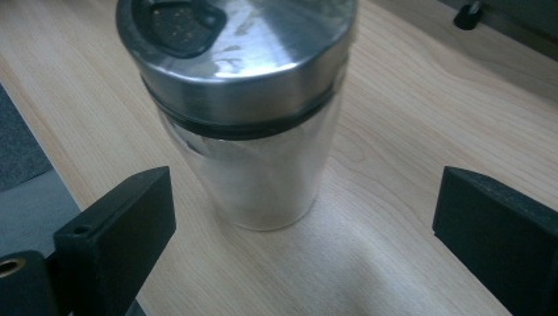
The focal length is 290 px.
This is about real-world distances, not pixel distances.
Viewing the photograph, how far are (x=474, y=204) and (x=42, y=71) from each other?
29.3cm

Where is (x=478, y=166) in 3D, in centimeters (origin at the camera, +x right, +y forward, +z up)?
(13.0, 18.5, -0.6)

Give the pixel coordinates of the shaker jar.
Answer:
(244,112)

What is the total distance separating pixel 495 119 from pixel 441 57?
2.49 inches

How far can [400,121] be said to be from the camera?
7.96 inches

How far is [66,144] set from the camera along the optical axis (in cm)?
19.3

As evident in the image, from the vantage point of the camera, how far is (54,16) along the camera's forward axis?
0.26 meters

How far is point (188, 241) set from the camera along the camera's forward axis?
0.572 ft

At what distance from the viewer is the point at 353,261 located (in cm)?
16.5

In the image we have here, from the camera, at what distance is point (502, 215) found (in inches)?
2.85

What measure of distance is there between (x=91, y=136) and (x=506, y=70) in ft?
1.01

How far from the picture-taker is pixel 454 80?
214 millimetres

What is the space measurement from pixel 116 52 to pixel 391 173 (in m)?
0.23

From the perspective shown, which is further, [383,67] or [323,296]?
[383,67]

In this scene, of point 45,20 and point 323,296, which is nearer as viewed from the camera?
point 323,296

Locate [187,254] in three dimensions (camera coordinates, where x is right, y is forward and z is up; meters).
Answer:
(-0.054, 0.171, -0.058)

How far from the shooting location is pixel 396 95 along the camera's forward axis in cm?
21.2
